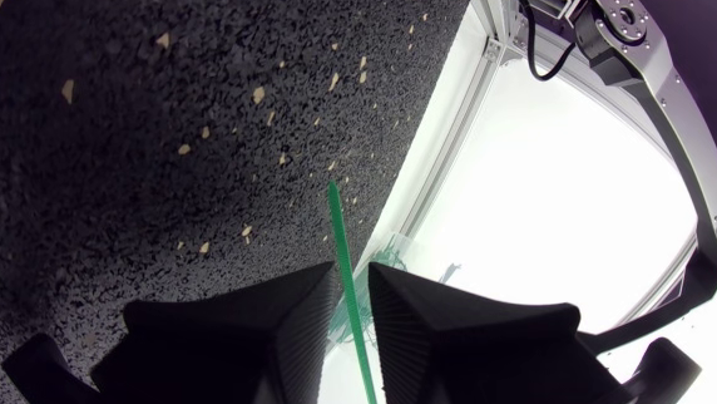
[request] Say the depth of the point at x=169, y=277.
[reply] Maybe 80 mm.
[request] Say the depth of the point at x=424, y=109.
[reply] Maybe 249 mm.
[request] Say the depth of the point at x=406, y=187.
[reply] Maybe 475 mm.
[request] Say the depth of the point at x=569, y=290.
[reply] Maybe 606 mm.
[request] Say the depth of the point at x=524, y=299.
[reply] Maybe 687 mm.
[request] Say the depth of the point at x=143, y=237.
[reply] Maybe 63 mm.
